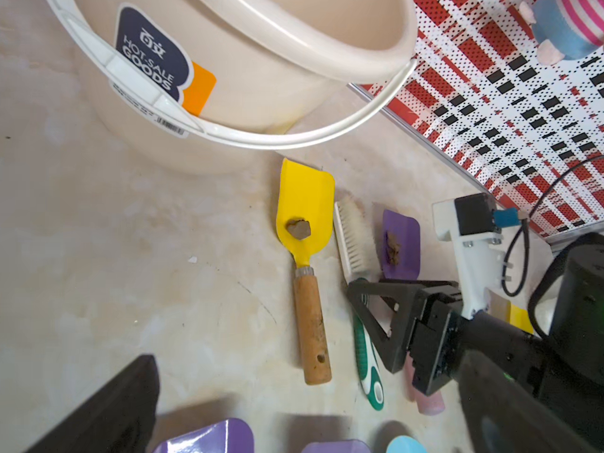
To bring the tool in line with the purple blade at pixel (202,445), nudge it left.
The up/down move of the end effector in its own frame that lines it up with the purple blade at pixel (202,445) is 13.5 centimeters down.
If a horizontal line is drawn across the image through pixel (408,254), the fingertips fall below it.
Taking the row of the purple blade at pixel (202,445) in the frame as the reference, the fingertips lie above it.
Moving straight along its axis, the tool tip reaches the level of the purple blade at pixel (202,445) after 4.8 centimeters.
